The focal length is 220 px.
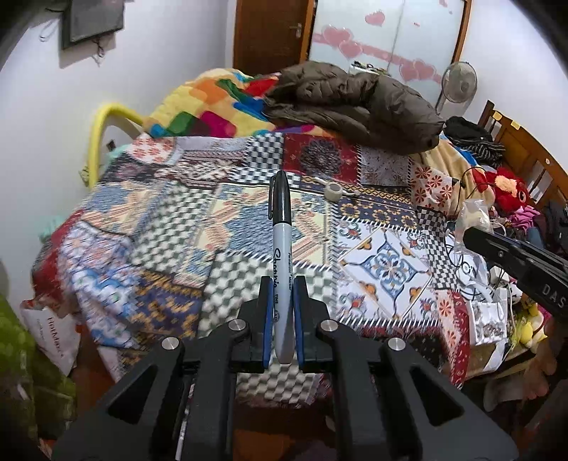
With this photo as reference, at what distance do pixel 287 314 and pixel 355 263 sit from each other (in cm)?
27.1

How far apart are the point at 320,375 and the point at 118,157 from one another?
2.482 ft

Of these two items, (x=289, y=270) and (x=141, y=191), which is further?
(x=141, y=191)

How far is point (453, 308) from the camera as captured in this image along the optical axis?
366 millimetres

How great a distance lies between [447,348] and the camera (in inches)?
10.81

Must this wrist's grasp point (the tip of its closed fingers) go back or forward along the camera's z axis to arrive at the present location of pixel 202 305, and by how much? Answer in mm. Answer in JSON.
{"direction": "forward", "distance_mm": 154}

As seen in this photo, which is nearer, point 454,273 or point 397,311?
point 397,311

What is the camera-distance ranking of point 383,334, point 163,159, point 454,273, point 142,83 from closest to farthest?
point 383,334
point 454,273
point 163,159
point 142,83

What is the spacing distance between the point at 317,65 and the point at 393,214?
0.627m

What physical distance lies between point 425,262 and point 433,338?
151mm

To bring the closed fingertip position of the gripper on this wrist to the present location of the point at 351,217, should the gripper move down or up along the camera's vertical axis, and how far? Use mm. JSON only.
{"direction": "up", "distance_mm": 56}

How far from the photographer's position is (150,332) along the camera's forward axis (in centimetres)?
26.3

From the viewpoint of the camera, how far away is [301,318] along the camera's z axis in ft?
0.275

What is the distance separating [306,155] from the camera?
0.546 m

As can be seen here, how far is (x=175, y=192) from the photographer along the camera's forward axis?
0.418 meters

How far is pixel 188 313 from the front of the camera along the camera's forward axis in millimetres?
276

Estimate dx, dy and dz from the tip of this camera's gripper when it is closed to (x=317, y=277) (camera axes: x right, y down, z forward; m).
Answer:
(0.051, 0.041, 0.199)

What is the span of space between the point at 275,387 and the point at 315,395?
72 millimetres

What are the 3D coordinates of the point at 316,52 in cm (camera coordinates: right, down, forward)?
(29.7, -164.3, 152.0)

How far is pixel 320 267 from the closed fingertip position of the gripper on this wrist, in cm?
22.0

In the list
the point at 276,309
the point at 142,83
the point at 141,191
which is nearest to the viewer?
the point at 276,309

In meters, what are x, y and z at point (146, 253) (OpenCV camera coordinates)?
(-0.243, 0.043, 0.326)

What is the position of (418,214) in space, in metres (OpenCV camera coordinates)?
(0.353, -0.038, 0.499)

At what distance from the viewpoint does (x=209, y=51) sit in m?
1.659

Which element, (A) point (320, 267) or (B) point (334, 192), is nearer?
(A) point (320, 267)

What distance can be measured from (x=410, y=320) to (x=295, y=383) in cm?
21.1

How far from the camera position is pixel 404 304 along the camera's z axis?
0.305 meters
